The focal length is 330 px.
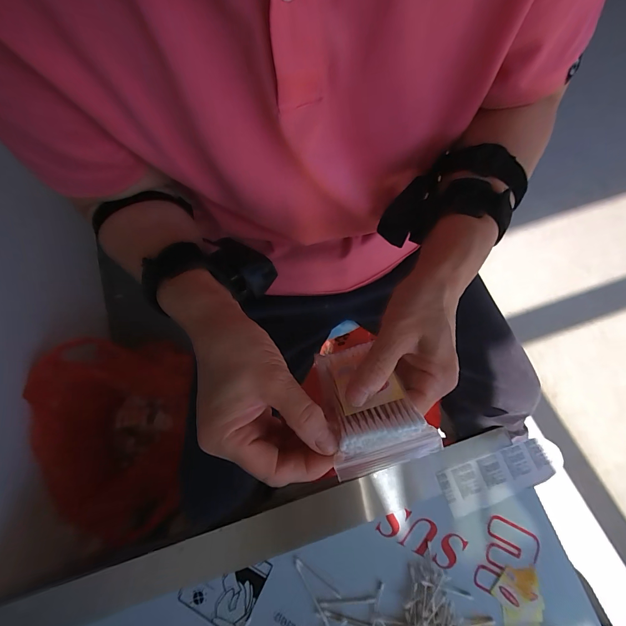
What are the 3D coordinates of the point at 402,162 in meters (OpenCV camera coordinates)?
(0.082, -0.138, 0.302)

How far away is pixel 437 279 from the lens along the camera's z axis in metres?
0.227

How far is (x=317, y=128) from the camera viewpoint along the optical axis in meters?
0.227

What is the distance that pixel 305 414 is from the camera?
0.636ft

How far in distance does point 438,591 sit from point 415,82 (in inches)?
22.02

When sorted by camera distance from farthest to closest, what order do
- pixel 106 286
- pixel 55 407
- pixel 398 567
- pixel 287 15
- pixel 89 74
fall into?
pixel 106 286
pixel 55 407
pixel 398 567
pixel 89 74
pixel 287 15

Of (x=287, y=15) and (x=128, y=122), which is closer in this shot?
(x=287, y=15)

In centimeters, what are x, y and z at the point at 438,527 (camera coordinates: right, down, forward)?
(17.2, 29.6, 45.4)

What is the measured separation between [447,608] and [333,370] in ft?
1.347

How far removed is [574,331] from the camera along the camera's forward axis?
1014mm

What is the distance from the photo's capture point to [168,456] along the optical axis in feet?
2.695

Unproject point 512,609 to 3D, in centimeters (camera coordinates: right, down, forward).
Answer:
(25.6, 38.0, 42.3)

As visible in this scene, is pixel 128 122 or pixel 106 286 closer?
pixel 128 122

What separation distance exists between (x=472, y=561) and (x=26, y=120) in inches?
25.35

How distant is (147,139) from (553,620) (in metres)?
0.698

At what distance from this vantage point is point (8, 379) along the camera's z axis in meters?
0.553

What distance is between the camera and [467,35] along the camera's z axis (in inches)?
7.95

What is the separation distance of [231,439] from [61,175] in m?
0.236

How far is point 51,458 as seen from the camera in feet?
2.137

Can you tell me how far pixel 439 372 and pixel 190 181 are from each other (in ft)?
0.796

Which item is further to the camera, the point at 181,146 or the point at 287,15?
the point at 181,146

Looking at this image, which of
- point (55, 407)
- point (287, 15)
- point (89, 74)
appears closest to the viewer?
point (287, 15)

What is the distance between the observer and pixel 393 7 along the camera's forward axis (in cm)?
18.0
